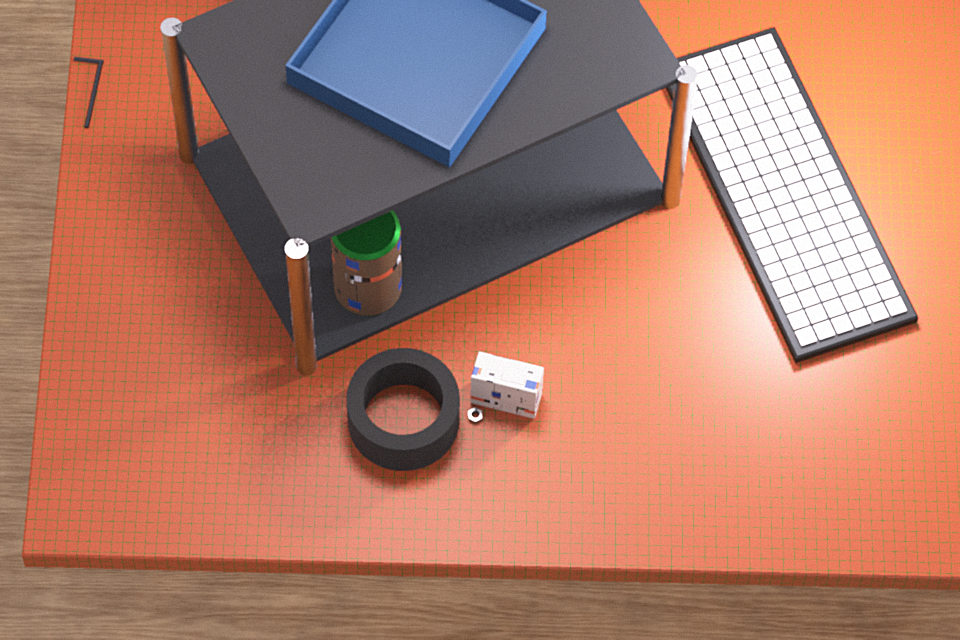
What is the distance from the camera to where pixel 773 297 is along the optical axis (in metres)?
3.077

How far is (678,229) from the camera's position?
3127mm

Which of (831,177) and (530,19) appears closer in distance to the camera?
(530,19)

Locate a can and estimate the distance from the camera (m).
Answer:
[368,265], 2.972 m

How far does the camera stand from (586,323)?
3.077 metres

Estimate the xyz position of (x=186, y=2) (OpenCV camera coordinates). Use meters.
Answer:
(-0.302, -0.327, 3.244)

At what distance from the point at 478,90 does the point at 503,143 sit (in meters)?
0.060

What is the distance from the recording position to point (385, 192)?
9.412ft

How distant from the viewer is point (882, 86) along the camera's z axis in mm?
3206

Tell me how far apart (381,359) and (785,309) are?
400 millimetres

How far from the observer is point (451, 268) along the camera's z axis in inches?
121.80

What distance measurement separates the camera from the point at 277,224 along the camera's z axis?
3.114 metres

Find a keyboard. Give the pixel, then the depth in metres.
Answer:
(791, 199), 3.128 metres

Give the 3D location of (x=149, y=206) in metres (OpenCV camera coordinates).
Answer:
(-0.329, -0.113, 3.132)

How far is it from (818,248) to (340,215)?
522 millimetres

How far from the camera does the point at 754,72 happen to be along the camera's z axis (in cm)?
319.6

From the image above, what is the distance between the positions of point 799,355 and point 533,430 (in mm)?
269
